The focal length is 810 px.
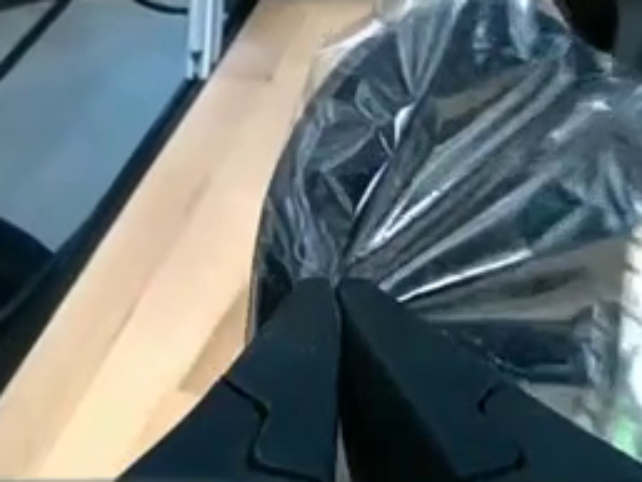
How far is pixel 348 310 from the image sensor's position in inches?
3.72

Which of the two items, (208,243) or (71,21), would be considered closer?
(208,243)

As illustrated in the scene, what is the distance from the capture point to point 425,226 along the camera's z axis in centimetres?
12.3

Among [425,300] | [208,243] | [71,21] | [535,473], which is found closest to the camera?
[535,473]

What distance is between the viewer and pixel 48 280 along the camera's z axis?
1.617 ft

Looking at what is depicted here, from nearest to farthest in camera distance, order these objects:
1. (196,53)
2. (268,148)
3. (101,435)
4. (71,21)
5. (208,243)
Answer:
(101,435)
(208,243)
(268,148)
(196,53)
(71,21)

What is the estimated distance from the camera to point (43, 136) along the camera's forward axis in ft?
6.650

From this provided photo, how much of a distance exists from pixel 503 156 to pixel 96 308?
379 millimetres

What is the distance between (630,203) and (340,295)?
6.0cm

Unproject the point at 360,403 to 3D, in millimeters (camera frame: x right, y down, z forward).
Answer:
(4, 17, 87)

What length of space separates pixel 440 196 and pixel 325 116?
0.022 metres

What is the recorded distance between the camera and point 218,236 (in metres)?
0.486

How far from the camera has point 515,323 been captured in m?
0.125

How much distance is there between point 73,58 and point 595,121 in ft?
7.529

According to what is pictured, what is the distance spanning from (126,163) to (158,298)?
13.1cm

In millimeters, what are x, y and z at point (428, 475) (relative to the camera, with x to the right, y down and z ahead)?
(8, 19, 67)

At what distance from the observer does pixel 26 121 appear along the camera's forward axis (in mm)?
2090

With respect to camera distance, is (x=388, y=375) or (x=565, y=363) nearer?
(x=388, y=375)

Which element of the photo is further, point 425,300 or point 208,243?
point 208,243

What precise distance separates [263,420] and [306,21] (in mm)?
579

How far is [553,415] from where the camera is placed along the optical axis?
0.070m

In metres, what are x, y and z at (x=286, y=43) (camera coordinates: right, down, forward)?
(-0.027, -0.149, 0.601)

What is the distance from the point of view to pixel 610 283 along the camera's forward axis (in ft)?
0.431
